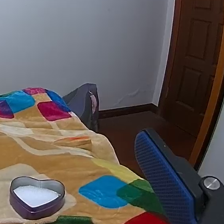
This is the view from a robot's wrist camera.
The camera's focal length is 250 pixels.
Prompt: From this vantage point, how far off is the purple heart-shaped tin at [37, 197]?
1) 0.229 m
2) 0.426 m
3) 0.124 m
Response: 2

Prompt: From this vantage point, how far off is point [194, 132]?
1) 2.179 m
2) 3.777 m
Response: 1

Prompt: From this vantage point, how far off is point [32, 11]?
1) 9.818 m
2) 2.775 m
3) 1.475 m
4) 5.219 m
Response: 3

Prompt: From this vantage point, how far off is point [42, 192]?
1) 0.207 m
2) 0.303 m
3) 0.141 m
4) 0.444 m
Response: 4

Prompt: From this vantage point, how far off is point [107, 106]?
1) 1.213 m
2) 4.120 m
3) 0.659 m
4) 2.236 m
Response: 4

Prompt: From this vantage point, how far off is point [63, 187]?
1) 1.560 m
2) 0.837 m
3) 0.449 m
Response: 3

